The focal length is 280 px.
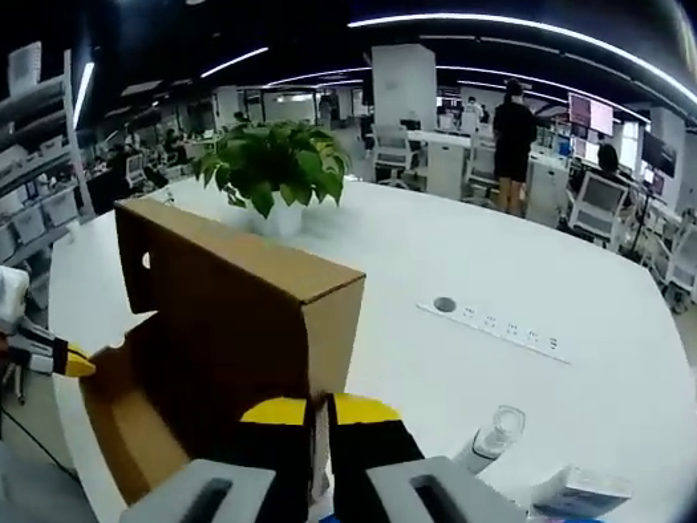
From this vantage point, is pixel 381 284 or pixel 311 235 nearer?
pixel 381 284

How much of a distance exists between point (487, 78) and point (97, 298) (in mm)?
6614

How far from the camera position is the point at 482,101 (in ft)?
15.436

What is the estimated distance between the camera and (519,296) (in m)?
0.473

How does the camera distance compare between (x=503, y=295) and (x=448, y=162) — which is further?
(x=448, y=162)

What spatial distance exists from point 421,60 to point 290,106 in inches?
118.53

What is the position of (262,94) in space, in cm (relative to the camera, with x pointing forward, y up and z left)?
(529.8, 380.2, 184.3)

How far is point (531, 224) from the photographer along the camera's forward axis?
0.775 meters

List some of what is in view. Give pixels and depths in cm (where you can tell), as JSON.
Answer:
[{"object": "small clear bottle", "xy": [494, 433]}, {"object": "person", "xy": [513, 137], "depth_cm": 204.4}]

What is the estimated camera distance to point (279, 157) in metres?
0.567

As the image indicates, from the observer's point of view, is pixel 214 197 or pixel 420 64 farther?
pixel 420 64

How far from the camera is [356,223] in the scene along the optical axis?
0.761 m

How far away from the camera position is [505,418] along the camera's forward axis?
0.164 meters

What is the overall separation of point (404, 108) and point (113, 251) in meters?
5.470

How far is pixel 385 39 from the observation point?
4.164 m

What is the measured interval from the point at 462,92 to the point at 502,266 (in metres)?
6.000

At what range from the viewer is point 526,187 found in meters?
2.335

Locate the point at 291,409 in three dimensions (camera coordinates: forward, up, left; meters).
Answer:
(0.090, -0.054, 0.020)
